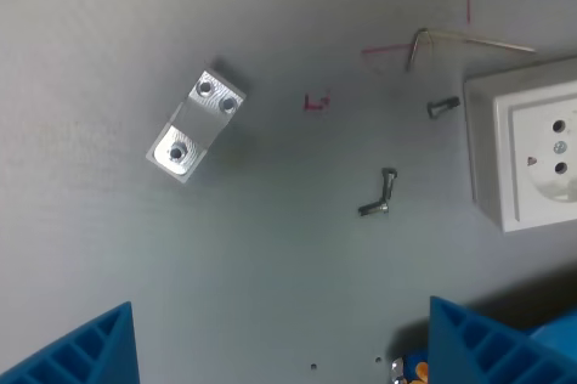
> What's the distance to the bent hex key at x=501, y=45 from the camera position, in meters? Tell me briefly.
The bent hex key at x=501, y=45 sits 0.348m from the camera.
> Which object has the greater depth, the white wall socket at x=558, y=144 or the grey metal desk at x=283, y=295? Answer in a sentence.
Out of the white wall socket at x=558, y=144 and the grey metal desk at x=283, y=295, the one further from the camera is the grey metal desk.
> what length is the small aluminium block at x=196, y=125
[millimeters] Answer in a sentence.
Tip to tip, the small aluminium block at x=196, y=125 measures about 52mm.
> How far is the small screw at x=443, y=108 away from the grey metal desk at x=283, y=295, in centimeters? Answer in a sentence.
The 3D distance between the small screw at x=443, y=108 and the grey metal desk at x=283, y=295 comes to 12.7cm.
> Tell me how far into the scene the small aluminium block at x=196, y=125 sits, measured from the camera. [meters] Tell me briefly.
The depth of the small aluminium block at x=196, y=125 is 0.335m.
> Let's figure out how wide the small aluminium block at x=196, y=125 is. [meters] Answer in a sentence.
The breadth of the small aluminium block at x=196, y=125 is about 0.022m.
